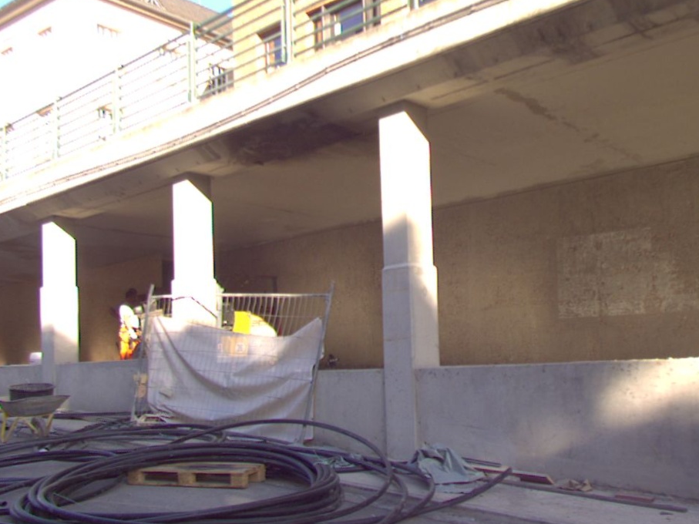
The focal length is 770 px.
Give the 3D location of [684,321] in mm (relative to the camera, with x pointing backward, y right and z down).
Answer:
(-10565, 4798, 817)

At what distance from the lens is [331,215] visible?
1467 centimetres

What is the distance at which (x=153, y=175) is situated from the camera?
11.5m

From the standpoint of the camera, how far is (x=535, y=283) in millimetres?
12416

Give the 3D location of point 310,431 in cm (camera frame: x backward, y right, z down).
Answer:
(-898, -44, 192)

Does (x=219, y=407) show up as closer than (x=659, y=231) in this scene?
Yes

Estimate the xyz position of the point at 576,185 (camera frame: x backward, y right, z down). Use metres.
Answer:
(-12.01, 3.61, -1.18)

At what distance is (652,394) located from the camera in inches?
237

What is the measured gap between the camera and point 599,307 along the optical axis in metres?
11.5

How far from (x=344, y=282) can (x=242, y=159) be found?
5.62 metres

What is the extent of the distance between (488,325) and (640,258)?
9.66 feet

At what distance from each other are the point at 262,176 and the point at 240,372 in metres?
3.34

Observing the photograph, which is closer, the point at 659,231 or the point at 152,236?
the point at 659,231

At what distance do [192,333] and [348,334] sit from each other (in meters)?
5.16

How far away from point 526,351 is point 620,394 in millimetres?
6282

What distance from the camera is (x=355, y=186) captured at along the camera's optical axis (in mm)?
12504

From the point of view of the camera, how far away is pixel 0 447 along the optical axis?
32.8ft

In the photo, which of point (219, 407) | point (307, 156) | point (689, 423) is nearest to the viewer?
point (689, 423)

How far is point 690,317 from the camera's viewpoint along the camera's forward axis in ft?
34.5

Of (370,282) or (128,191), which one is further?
(370,282)

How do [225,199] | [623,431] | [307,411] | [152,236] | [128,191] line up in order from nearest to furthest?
[623,431] < [307,411] < [128,191] < [225,199] < [152,236]

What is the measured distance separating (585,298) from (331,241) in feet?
19.5

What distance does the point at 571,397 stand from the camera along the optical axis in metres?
6.55
